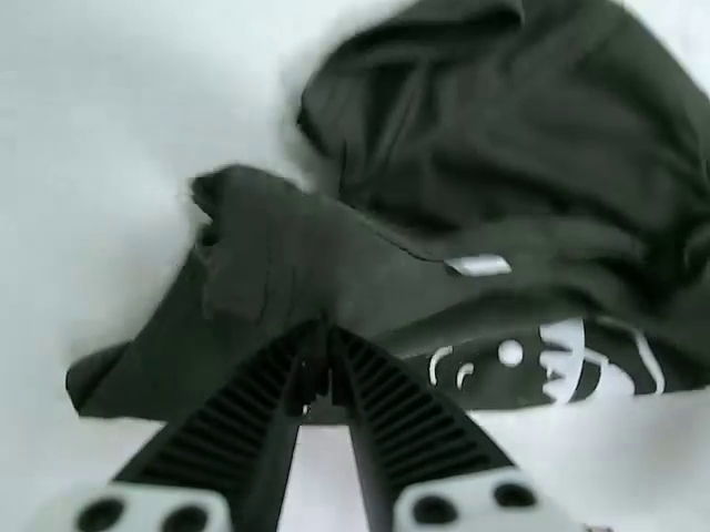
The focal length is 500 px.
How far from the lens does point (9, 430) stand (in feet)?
0.907

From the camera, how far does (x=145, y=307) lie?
248 millimetres

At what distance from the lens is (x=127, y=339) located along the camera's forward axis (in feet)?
0.832

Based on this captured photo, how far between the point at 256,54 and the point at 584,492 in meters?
0.267

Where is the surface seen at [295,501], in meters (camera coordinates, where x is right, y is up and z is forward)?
(-0.032, -0.130, 0.276)

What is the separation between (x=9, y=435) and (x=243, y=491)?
0.269m

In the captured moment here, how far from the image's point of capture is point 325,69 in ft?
0.680

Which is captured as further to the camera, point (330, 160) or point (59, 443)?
point (59, 443)

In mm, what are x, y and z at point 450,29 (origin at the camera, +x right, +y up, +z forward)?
(38, 94, 201)

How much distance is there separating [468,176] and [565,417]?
0.432 feet

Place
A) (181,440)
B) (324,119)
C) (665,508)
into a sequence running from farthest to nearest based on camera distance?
1. (665,508)
2. (324,119)
3. (181,440)

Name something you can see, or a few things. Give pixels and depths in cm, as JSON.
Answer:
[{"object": "small pale tag", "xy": [479, 265], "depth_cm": 21.1}, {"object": "white graphic", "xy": [577, 359], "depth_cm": 23.2}]

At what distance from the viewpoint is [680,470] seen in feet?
0.835

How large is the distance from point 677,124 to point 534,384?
0.126 m

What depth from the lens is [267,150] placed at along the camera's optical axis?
22.1 centimetres

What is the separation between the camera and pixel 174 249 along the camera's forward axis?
23.8 cm

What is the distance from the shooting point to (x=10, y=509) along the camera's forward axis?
0.964 ft

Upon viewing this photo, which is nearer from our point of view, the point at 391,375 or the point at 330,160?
the point at 391,375
